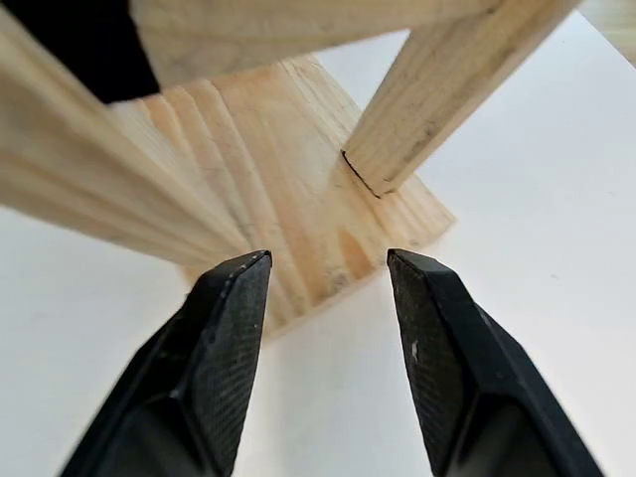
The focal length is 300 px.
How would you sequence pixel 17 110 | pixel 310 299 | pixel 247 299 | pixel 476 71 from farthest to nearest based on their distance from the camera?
pixel 310 299, pixel 476 71, pixel 247 299, pixel 17 110

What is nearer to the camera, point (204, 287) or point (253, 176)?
point (204, 287)

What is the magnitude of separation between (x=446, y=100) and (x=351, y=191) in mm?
68

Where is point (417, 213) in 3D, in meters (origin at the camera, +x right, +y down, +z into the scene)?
(0.053, -0.020, 0.174)

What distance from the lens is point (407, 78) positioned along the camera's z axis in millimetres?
127

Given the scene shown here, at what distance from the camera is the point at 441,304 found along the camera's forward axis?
0.064 metres

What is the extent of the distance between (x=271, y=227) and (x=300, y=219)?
0.016 m

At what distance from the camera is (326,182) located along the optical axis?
0.569 ft

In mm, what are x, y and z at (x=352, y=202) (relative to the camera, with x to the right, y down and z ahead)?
(15, -26, 170)

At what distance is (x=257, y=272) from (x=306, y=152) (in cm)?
11.6

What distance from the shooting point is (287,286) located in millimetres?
144

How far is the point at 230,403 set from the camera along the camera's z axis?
0.066 meters

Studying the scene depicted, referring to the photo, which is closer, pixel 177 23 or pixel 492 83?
pixel 177 23

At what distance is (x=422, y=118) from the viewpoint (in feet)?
0.435

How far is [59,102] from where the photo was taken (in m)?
0.054

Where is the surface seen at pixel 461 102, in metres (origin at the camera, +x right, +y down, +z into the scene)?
(0.052, -0.056, 0.117)

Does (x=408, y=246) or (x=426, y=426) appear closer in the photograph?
(x=426, y=426)

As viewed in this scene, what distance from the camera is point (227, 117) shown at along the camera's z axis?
185mm

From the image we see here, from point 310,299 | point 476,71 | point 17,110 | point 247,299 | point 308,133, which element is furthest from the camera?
point 308,133

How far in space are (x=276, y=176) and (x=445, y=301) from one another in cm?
13.0

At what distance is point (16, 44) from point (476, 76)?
12.2 cm

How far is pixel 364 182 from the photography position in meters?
0.177
